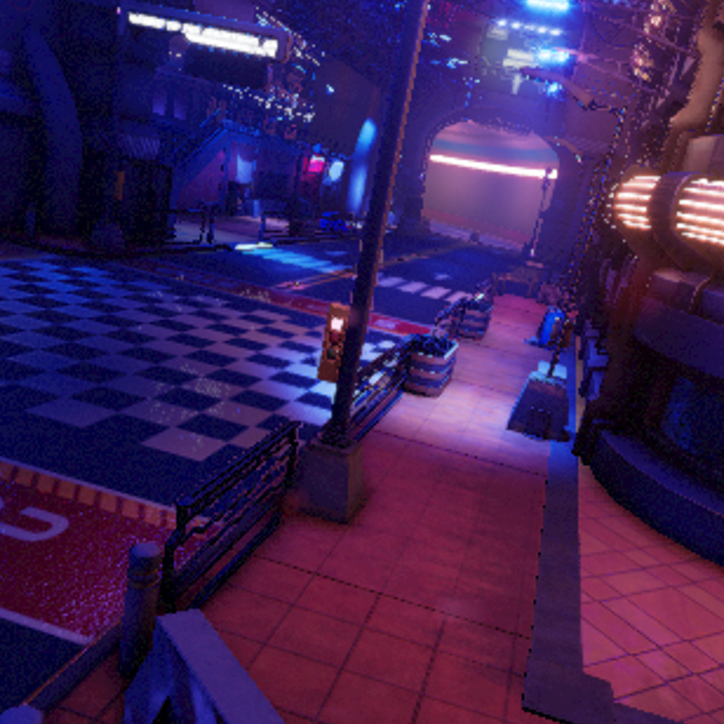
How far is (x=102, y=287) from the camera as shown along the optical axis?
20.2 m

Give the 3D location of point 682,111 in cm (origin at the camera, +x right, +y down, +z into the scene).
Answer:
(495, -376, 1183)

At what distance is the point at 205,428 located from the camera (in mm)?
11600

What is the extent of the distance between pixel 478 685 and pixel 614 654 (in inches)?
67.3

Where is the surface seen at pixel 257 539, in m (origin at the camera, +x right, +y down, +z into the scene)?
(-1.10, 1.93, 7.88)

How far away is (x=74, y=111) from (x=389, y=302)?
1198 cm

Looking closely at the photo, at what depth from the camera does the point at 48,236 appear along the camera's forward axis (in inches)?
1003

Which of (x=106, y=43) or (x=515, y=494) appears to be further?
(x=106, y=43)

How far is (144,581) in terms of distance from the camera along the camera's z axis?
17.6 feet

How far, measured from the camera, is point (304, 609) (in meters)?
6.89

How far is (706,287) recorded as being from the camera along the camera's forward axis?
1053 cm

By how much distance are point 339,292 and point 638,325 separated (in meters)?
16.4

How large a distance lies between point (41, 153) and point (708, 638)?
24907 mm

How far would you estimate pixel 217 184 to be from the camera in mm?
44856

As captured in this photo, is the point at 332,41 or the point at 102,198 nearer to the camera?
the point at 102,198

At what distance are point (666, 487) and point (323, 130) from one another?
66474mm

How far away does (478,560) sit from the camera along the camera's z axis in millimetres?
8514

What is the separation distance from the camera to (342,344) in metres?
8.70

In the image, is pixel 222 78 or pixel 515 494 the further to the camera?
pixel 222 78

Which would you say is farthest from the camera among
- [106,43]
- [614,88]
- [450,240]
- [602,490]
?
[450,240]

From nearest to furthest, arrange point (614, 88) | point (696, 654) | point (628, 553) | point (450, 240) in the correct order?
point (696, 654) → point (628, 553) → point (614, 88) → point (450, 240)

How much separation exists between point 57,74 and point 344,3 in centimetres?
2102

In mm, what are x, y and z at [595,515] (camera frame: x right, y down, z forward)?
(3389, 2264, 10530)
